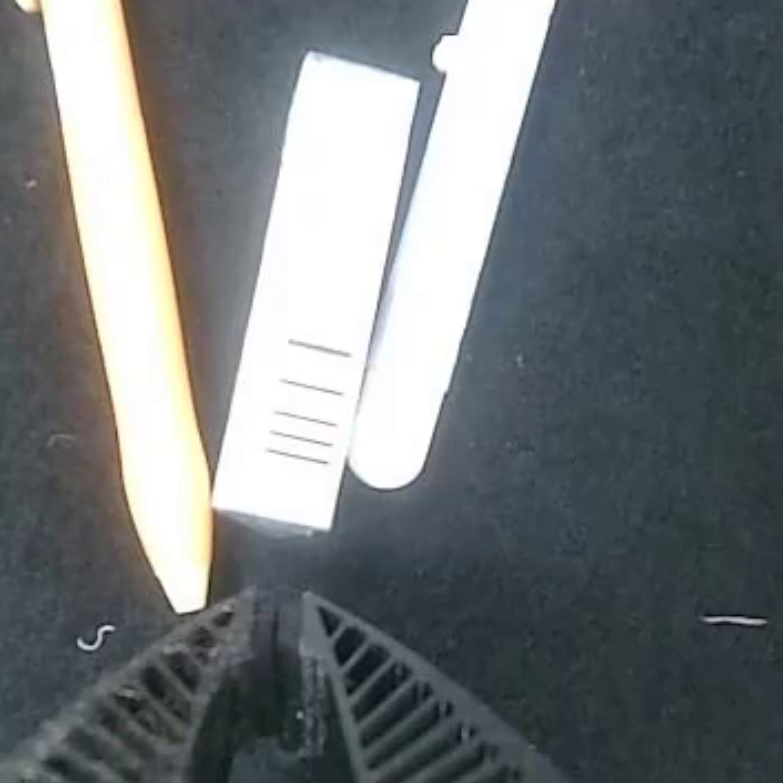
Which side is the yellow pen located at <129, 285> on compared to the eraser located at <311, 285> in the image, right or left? Left.
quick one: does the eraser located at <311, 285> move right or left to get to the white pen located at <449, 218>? Right.
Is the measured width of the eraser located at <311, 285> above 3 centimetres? No.
